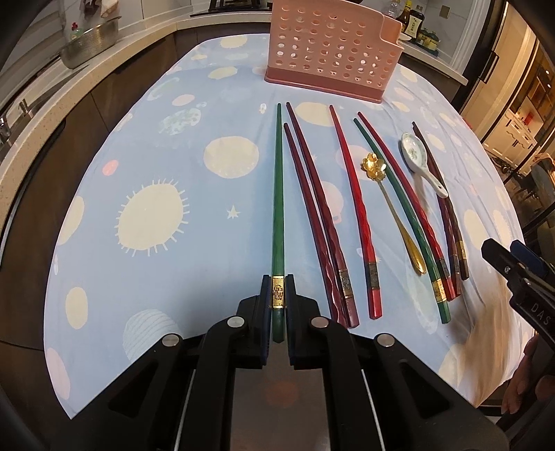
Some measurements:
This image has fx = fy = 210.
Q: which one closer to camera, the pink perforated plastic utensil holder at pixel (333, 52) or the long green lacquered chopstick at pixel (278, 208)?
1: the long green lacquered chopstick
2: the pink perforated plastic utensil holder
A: 1
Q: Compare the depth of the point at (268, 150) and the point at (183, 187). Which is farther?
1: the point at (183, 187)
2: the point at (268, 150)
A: 2
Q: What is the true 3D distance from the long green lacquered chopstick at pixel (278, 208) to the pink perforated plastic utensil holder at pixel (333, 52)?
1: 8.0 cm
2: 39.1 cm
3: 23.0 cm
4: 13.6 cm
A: 3
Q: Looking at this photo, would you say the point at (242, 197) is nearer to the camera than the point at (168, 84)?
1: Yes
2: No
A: 1
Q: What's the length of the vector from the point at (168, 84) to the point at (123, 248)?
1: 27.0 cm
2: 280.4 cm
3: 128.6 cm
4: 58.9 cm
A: 1
